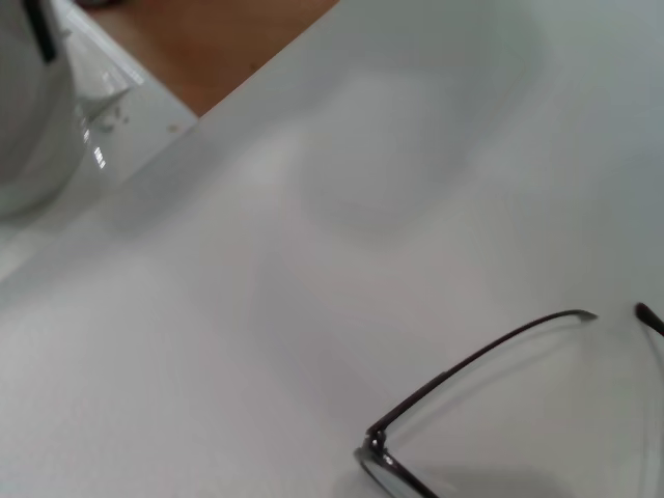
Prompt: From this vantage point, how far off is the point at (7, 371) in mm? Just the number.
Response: 293

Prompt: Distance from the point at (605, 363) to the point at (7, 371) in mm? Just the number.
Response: 297

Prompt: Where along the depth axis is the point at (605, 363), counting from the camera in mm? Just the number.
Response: 337

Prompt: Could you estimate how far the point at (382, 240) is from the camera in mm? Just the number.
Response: 326

